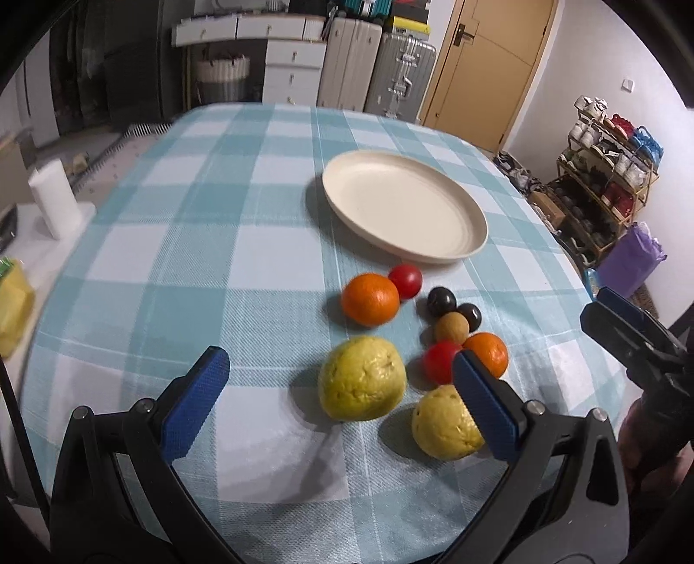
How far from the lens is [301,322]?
7.26 inches

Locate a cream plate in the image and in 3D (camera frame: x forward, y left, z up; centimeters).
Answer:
[404,208], at (29.4, -7.3, 7.4)

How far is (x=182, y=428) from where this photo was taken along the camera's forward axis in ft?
0.200

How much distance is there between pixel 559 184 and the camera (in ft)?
4.194

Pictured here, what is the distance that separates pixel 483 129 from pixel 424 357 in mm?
2549

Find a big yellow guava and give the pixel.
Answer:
(362, 378)

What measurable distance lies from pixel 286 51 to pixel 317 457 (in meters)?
1.702

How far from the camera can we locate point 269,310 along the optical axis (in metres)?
0.185

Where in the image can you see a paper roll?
[54,203]

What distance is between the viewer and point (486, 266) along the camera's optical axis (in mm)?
264

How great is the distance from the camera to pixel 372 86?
1.325 metres

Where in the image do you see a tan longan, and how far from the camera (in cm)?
(452, 328), 17.8 cm

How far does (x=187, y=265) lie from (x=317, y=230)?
0.401 ft

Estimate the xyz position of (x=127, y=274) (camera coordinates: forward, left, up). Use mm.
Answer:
(174, 182, -2)

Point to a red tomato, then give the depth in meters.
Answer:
(404, 281), 0.196 meters

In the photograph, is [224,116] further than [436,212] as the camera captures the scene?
Yes

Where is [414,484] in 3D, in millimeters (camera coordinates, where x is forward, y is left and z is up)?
(122, -46, -132)

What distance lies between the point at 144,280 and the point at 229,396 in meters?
0.121

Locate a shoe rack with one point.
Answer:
(607, 164)

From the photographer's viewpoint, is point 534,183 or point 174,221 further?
point 534,183

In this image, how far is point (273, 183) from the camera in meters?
0.283

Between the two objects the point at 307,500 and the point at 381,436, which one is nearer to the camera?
the point at 307,500

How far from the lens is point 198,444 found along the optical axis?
0.116 metres
